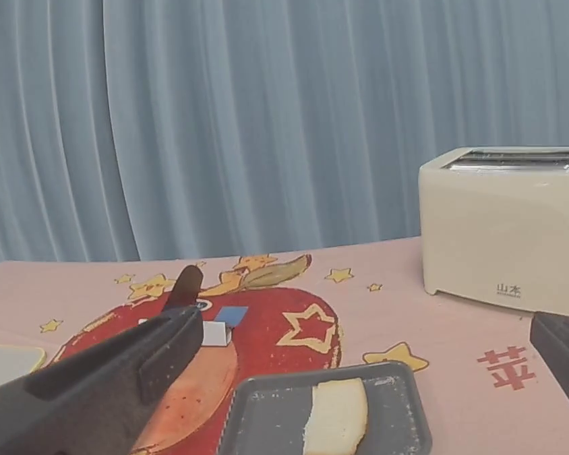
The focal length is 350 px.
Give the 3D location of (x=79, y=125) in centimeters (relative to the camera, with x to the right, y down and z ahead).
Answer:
(-74.8, -32.6, 118.2)

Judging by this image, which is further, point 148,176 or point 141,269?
point 148,176

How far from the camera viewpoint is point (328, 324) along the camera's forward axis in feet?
1.349

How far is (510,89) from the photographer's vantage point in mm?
864

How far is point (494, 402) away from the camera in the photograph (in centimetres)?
24.6

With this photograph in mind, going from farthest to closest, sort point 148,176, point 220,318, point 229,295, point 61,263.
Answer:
point 148,176 > point 61,263 > point 229,295 > point 220,318

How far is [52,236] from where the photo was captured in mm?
1415

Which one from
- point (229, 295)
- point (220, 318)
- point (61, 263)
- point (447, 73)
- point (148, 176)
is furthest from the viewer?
point (148, 176)

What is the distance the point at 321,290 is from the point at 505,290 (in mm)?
240

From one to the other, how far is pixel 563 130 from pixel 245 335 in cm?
110.3

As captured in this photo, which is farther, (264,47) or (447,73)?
(264,47)

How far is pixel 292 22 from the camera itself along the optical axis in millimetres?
918

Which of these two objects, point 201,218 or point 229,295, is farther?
point 201,218

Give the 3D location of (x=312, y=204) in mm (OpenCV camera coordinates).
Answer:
(86, -69, 1096)

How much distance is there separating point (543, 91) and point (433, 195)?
0.868 meters

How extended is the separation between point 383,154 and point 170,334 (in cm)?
99.9

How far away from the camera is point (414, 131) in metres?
0.968

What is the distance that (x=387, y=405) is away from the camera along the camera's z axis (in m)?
0.272

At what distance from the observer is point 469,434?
0.753 ft

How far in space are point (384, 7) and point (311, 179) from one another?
1.857 ft

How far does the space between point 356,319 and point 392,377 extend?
0.374ft

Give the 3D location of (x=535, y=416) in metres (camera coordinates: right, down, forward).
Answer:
(0.178, 0.157, 0.218)

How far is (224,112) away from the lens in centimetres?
106.0
